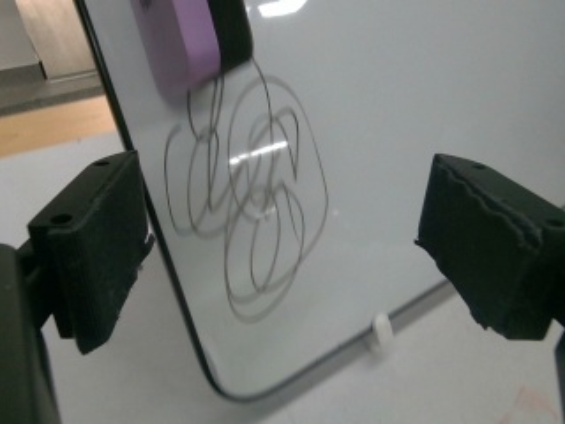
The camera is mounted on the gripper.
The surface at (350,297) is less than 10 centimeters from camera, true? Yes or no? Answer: no
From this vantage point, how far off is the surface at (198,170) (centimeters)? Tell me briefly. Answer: The surface at (198,170) lies at roughly 18.6 centimeters from the camera.
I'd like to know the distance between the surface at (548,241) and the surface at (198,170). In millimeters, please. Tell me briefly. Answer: distance from the surface at (548,241) to the surface at (198,170) is roughly 147 millimeters
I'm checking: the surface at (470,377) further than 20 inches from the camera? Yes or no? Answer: no
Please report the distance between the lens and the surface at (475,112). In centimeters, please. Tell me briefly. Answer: Seen from the camera, the surface at (475,112) lies at a depth of 28.6 centimeters.
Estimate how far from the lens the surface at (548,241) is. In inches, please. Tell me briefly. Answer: The surface at (548,241) is at a depth of 2.9 inches.
